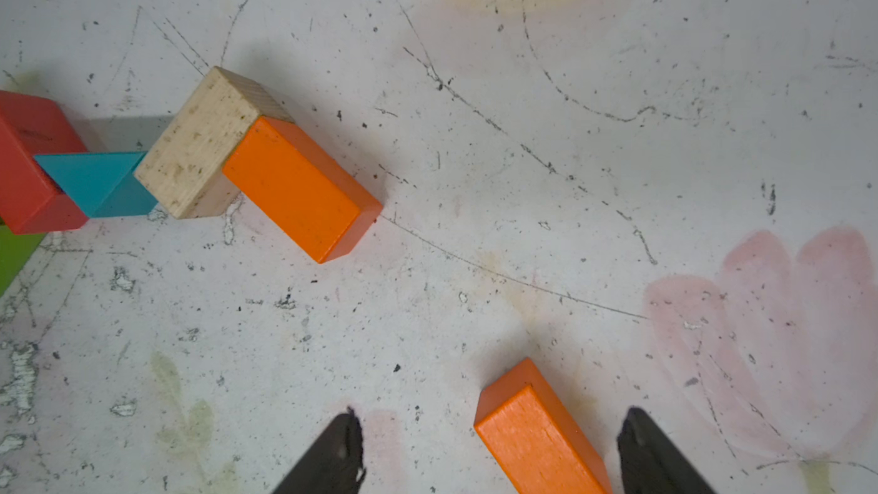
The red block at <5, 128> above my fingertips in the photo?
yes

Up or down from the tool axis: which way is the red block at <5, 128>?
up

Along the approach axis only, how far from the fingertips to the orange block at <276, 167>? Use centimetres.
10.4 cm

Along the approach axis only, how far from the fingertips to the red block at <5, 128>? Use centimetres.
12.1 cm

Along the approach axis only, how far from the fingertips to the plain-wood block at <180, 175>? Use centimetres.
10.6 cm

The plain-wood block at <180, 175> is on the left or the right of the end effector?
left

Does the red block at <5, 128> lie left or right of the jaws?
left

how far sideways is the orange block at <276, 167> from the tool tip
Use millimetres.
left 91 mm

